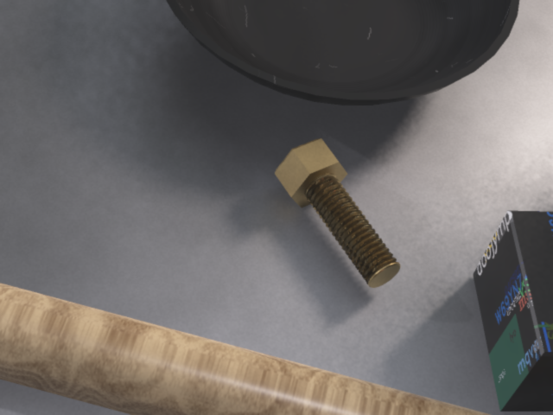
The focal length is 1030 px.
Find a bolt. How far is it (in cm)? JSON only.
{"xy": [336, 209], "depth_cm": 31.9}
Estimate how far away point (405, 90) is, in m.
0.330
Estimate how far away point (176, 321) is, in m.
0.305
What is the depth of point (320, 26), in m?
0.378
